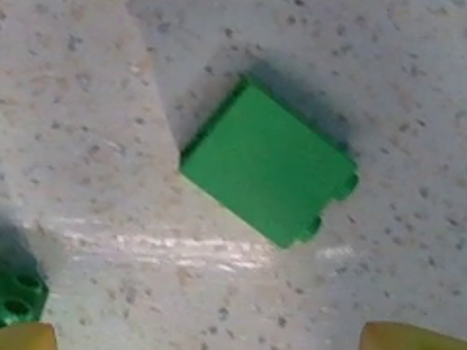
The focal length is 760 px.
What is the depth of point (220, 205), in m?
0.223
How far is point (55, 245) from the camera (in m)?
0.224
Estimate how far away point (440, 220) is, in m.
0.226
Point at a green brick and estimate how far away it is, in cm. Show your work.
Location: (271, 162)
Edges: (211, 116), (328, 206)
Size in the image = sqrt((328 - 211)^2 + (206 - 116)^2) = 148 px
Physical size: about 4.1 cm
Depth = focal length * physical size / size in the image = 760 * 4.1 / 148 = 21.1 cm
